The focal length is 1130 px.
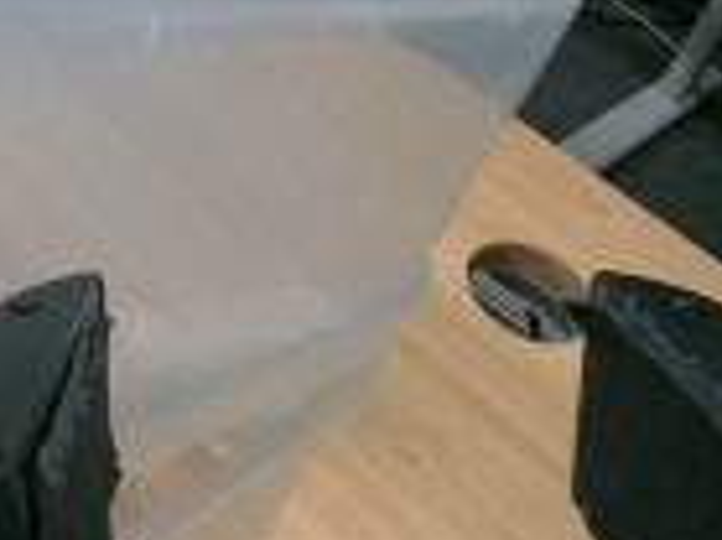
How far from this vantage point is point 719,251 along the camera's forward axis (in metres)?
1.584

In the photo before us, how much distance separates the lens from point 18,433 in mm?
73

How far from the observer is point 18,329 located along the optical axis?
0.089 meters

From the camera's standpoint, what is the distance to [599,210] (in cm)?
47.4

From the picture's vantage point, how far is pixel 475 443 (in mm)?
370

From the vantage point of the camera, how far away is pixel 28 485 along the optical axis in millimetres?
72
